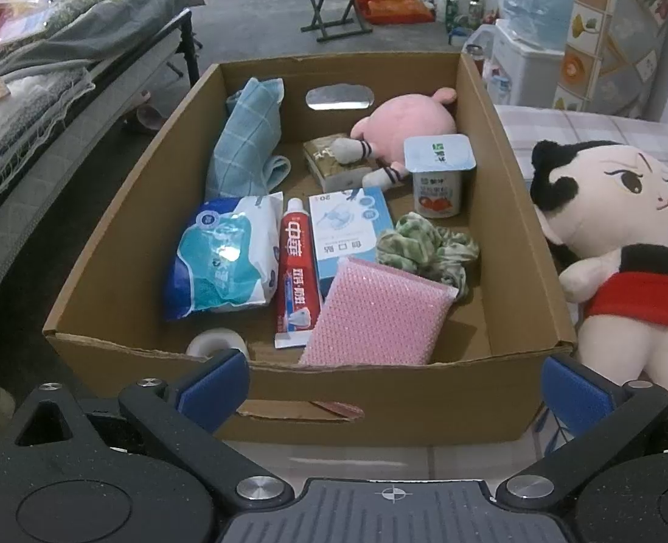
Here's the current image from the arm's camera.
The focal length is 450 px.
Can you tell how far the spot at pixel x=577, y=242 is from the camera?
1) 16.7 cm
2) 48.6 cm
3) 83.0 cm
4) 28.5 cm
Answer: 4) 28.5 cm
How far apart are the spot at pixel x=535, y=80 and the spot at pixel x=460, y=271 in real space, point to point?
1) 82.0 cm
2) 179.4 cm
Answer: 1) 82.0 cm
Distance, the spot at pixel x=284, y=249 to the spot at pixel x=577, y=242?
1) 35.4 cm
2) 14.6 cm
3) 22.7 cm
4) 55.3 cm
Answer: 3) 22.7 cm
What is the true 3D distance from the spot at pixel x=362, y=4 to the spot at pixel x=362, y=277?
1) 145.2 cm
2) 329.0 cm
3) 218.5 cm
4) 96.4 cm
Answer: 3) 218.5 cm
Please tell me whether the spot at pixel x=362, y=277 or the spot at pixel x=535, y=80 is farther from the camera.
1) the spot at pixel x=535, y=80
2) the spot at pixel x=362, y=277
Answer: 1) the spot at pixel x=535, y=80
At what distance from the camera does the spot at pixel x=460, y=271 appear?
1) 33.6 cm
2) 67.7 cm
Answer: 1) 33.6 cm
